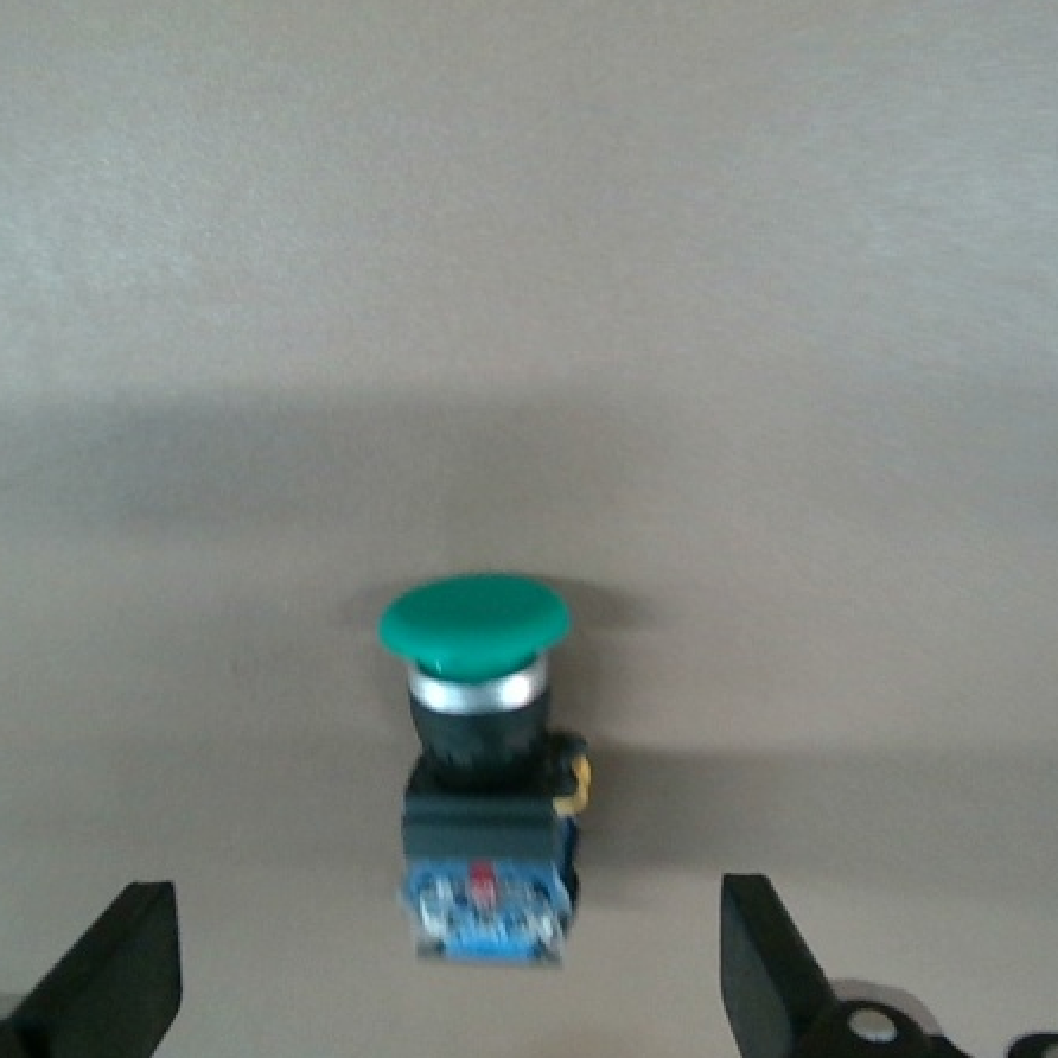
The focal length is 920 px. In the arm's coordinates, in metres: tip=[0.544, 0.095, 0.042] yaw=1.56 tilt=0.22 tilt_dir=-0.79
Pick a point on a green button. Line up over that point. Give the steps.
Green button: at (466, 629)
Going straight down, the gripper lands at: (481, 826)
Gap right in the picture ≈ -0.002 m
Gap up in the picture ≈ 0.042 m
Picture right, in the arm's axes = (cos(yaw), sin(yaw)) = (cos(1.56), sin(1.56)) = (0.011, 1.000)
Picture up, in the arm's axes = (-sin(yaw), cos(yaw)) = (-1.000, 0.011)
Move = gap right × picture right + gap up × picture up = -0.002 × (0.011, 1.000) + 0.042 × (-1.000, 0.011) = (-0.042, -0.002) m
New position = tip + move = (0.544, 0.095) + (-0.042, -0.002) = (0.502, 0.093) m
Distance to move = √((-0.042)² + (-0.002)²) = 0.042 m
Lined up to begin with (within 0.02 m)? 0.042 ≥ 0.02, so no
